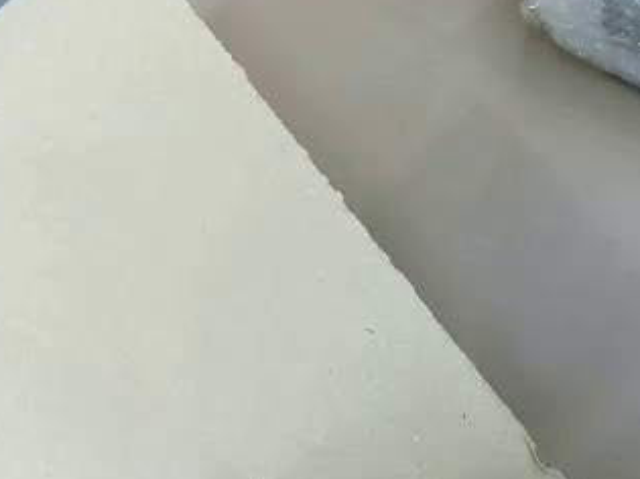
Along the viewing direction, how far away is the spot at (283,167)?
1) 152 mm 2) 256 mm
1
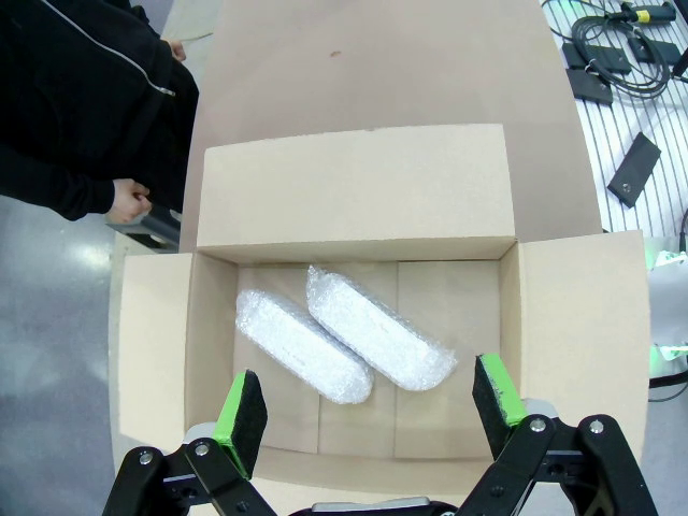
Along the viewing direction, how far away is the cardboard box at (355,204)?
1) 855 mm 2) 389 mm
2
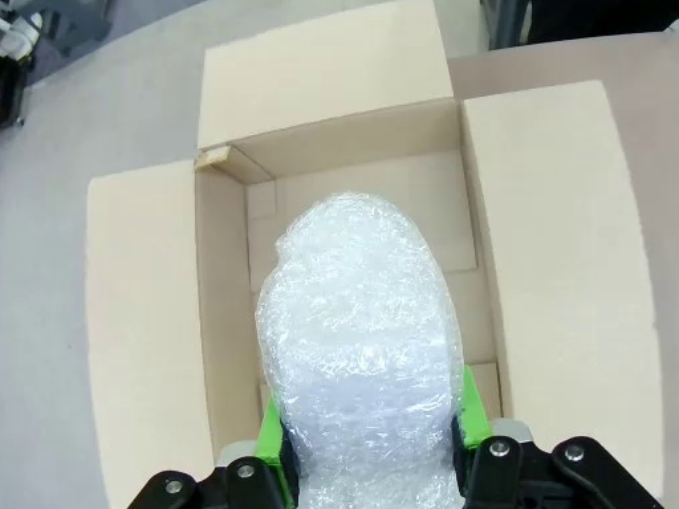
Along the viewing direction, how far away is the wrapped clock at (364,337)?
1) 74 mm 2) 197 mm 3) 120 mm
3
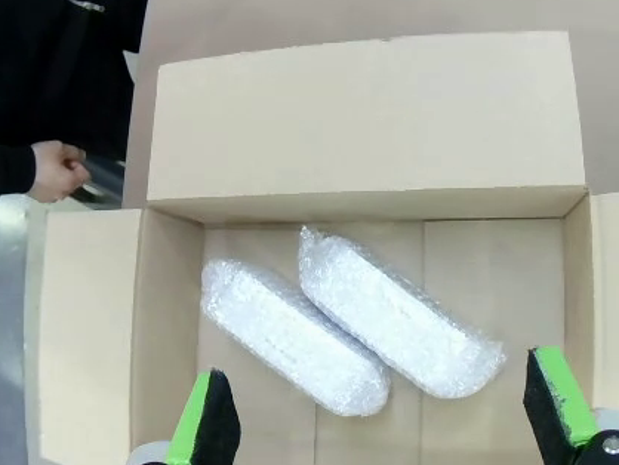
Along the viewing direction, how far away is the spot at (6,77)?
1) 288 mm 2) 139 mm 3) 596 mm
3
